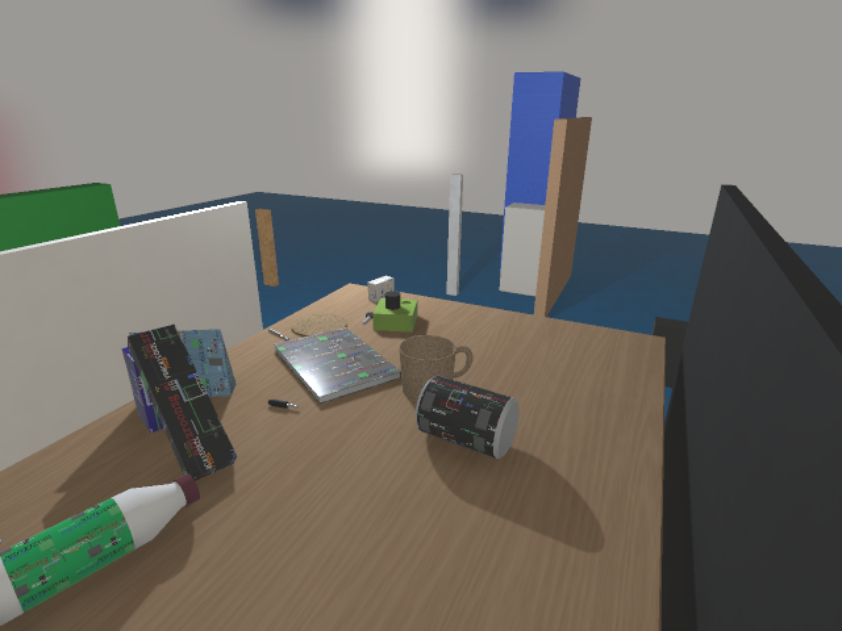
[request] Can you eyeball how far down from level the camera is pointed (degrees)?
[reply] 23 deg
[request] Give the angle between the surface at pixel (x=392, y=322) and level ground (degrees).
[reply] 90 deg
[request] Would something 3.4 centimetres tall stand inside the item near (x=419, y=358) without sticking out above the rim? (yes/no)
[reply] Yes
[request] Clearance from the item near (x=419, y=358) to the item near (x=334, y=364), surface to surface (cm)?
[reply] 1.4 centimetres
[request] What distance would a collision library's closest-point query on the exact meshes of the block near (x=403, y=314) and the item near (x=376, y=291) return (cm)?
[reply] 6.0 centimetres
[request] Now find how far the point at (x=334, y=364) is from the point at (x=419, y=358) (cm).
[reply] 13.5 centimetres
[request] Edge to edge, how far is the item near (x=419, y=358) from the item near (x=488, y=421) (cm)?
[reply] 2.7 centimetres
